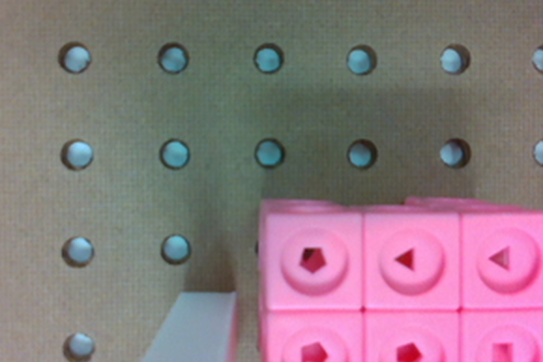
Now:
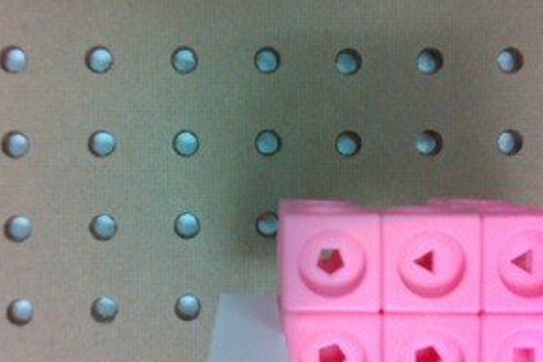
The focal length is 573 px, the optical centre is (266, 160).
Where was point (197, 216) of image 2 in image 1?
[187, 239]
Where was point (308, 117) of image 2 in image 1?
[315, 123]
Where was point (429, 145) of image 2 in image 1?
[455, 155]
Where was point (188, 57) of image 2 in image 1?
[177, 55]
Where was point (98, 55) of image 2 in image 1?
[73, 53]
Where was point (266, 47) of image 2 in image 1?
[268, 44]
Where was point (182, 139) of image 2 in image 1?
[170, 149]
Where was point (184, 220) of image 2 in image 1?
[172, 243]
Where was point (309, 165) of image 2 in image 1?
[317, 180]
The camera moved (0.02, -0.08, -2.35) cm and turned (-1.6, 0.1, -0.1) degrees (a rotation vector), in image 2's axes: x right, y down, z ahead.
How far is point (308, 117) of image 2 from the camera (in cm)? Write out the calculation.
Same point in image 1: (315, 123)
Lens distortion: small
Without the rotation = (315, 123) rotated by (1.6, -0.1, 0.1) degrees = (314, 107)
Disparity in y = 107 - 117 = -10 px
Pixels from centre = 107 - 160 = -53 px
Depth = (focal length · move down - pixels from centre · move ahead) / disparity = (573 · (-0.08) - (-53) · (-2.35)) / (-10) = (-45.84 - 124.55) / (-10) = -170.39 / (-10) = 17.0 cm
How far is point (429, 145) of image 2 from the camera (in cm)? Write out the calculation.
Same point in image 1: (455, 155)
Lens distortion: small
Without the rotation = (455, 155) rotated by (1.6, -0.1, 0.1) degrees = (454, 139)
Disparity in x = 454 - 429 = 25 px
Pixels from centre = 454 - 266 = 188 px
Depth = (focal length · move right - pixels from centre · move ahead) / disparity = (573 · 0.02 - 188 · (-2.35)) / 25 = (11.46 - (-441.8)) / 25 = 453.26 / 25 = 18.1 cm
